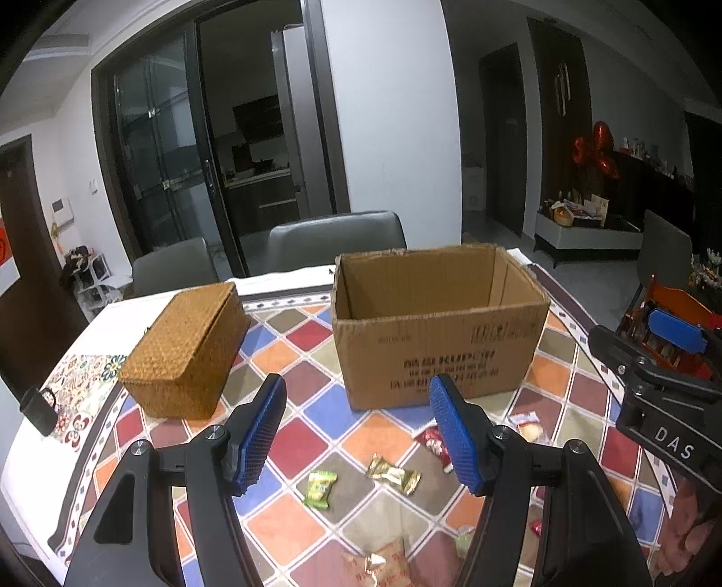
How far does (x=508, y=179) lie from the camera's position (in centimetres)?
254.9

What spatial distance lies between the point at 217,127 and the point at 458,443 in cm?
397.7

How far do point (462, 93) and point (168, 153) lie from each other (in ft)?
10.963

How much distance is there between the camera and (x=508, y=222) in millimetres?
2769

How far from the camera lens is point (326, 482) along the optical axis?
256 millimetres

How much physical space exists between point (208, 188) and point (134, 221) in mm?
713

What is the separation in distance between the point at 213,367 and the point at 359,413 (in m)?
0.232

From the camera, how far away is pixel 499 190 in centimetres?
282.7

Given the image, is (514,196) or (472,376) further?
(514,196)

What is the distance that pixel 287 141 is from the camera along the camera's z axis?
1.368 meters

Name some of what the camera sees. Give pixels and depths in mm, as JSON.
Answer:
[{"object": "green packet", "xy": [320, 488], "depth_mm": 248}, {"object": "gold packet", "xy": [394, 474], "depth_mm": 257}, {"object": "open cardboard box", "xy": [440, 333], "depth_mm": 259}, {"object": "red packet", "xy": [435, 444], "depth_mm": 273}]

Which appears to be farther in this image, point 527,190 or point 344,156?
point 527,190

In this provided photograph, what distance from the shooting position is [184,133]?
3.765 feet

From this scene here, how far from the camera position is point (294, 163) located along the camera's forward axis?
1449 mm

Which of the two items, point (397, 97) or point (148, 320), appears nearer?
point (148, 320)

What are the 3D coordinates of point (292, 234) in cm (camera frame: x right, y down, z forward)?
(-17.6, -19.5, 71.9)

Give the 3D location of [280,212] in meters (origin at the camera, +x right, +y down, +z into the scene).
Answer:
(-0.967, -1.177, 3.236)

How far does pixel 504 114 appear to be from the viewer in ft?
7.274
